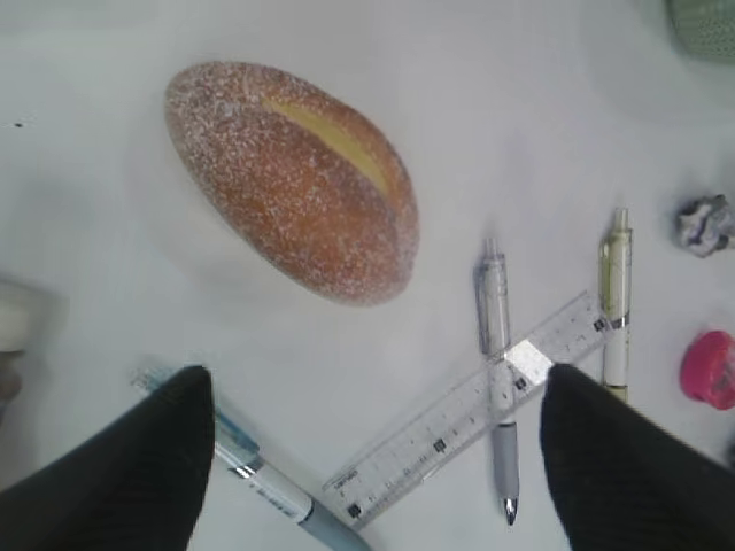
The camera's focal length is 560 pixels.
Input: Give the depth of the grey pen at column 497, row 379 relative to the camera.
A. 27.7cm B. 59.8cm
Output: A
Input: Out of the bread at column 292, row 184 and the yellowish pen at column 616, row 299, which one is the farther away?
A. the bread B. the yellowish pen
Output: B
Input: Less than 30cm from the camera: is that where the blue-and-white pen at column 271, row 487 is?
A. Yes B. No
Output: A
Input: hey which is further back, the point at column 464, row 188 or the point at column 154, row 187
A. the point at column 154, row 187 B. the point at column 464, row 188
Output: B
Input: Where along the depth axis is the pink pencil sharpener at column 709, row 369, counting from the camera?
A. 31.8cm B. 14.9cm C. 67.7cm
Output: A
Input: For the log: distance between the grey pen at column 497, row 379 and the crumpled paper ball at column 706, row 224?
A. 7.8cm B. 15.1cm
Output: B
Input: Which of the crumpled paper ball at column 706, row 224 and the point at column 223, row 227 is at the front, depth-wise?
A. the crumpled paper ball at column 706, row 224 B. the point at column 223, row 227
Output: B
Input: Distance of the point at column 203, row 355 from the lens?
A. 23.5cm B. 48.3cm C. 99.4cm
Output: A
